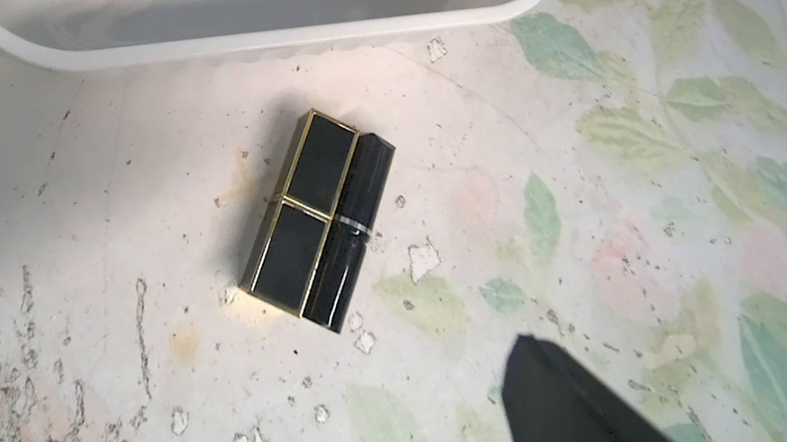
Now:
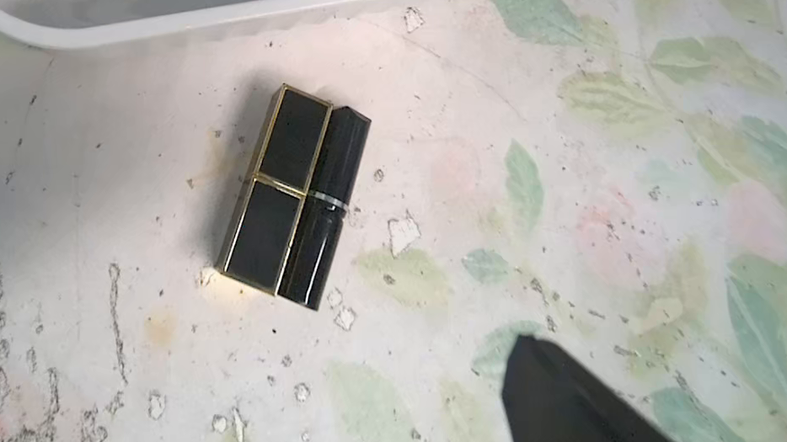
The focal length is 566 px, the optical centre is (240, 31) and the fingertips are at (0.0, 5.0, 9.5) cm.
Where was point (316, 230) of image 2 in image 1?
[341, 253]
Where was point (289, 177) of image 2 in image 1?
[315, 200]
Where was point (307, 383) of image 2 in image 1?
[327, 405]
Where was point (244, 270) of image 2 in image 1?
[270, 290]
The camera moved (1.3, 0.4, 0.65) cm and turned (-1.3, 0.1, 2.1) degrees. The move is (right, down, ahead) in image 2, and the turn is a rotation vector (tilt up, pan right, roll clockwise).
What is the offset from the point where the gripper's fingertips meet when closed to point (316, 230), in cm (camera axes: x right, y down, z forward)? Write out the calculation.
Match in image 1: (341, 253)
Lens distortion: small
Corrected for the turn = (341, 253) rotated by (1.3, -0.1, -2.1) degrees = (347, 234)
Parallax in x = 347 - 316 = 31 px
Pixels from centre = 347 - 240 = 107 px
Depth = (focal length * move right - pixels from centre * move ahead) / parallax = (566 * 1.3 - 107 * 0.65) / 31 = (735.8 - 69.55) / 31 = 666.25 / 31 = 21.5 cm
Right of the camera ~ 2.9 cm
Down from the camera ~ 7.1 cm
Offset = (right, down, depth) - fingertips = (2.9, 7.1, 21.5) - (0.0, 5.0, 9.5) = (2.9, 2.1, 12.0) cm
If I closed now, would that point be between the fingertips? no
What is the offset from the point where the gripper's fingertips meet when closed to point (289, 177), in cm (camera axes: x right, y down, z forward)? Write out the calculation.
Match in image 1: (315, 200)
Lens distortion: small
Corrected for the turn = (315, 200) rotated by (1.3, -0.1, -2.1) degrees = (319, 183)
Parallax in x = 319 - 289 = 30 px
Pixels from centre = 319 - 240 = 79 px
Depth = (focal length * move right - pixels from centre * move ahead) / parallax = (566 * 1.3 - 79 * 0.65) / 30 = (735.8 - 51.35) / 30 = 684.45 / 30 = 22.8 cm
Right of the camera ~ 2.0 cm
Down from the camera ~ 5.5 cm
Offset = (right, down, depth) - fingertips = (2.0, 5.5, 22.8) - (0.0, 5.0, 9.5) = (2.0, 0.5, 13.3) cm
If I closed now, would that point be between the fingertips? no
